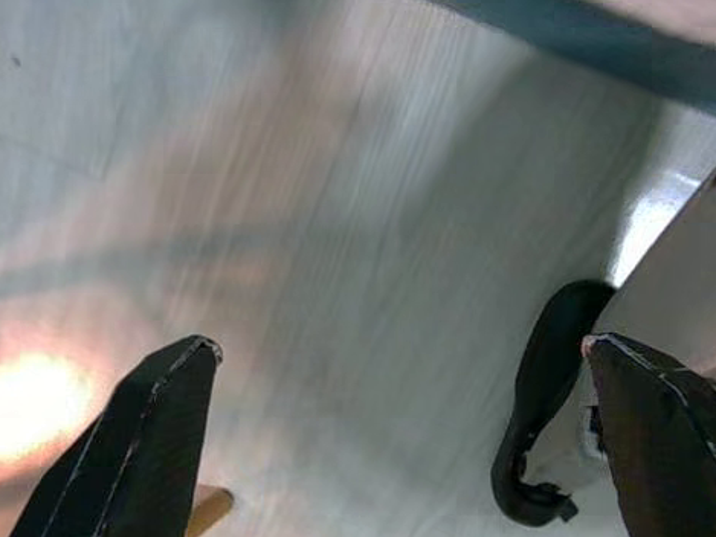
Depth reading at the point at (188,313)? Answer in metres. Number only. 0.568
Depth estimate for the point at (129,411), please. Answer in metres. Number only. 0.080
Estimate how far the point at (527,342) lies from the point at (129,411) in the physical scene. Answer in metres. Number only. 0.472
What's the camera's distance to the point at (347,173)? Answer in metres. Number only. 0.525
Compute the depth difference, the point at (532,398) minus the point at (83,467). Answer in metres. Number only. 0.415
Guess how far the point at (527,342) is from the lens. Answer in metres. Number only. 0.517
